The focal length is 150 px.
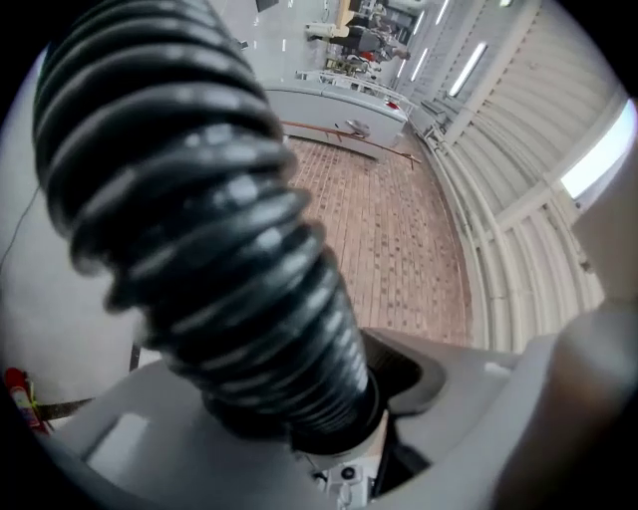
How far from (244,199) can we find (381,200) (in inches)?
55.86

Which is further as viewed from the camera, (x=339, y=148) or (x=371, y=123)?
(x=339, y=148)

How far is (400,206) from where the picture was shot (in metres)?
1.320

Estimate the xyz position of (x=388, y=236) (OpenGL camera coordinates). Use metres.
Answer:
(0.530, 0.152, -1.140)

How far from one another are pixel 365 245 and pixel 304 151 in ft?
3.831

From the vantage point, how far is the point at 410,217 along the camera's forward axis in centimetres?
129.3

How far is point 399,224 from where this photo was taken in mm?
1223

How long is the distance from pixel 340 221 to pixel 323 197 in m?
0.256

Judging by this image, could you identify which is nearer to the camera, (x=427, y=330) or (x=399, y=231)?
(x=427, y=330)

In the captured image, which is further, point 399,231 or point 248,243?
point 399,231

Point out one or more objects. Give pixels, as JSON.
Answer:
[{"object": "ribbed hose", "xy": [198, 230]}]

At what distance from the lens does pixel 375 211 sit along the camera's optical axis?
1213mm

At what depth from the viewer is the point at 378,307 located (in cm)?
90.5

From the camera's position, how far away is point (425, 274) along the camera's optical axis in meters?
1.088

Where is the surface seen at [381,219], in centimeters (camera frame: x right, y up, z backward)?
(49.7, 30.1, -119.3)

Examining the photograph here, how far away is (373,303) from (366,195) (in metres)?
0.922

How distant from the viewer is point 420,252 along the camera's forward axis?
116.3cm

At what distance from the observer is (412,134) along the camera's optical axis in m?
2.369
